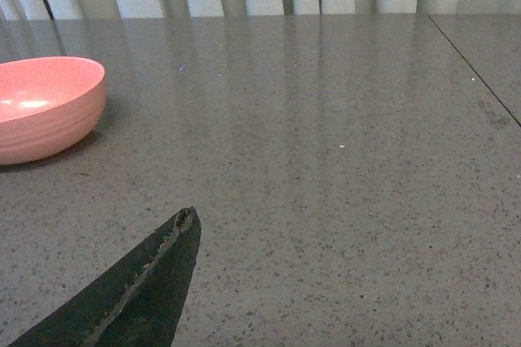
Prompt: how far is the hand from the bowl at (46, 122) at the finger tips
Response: approx. 30 cm

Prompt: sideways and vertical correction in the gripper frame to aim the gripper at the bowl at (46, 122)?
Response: left: 22 cm and down: 8 cm

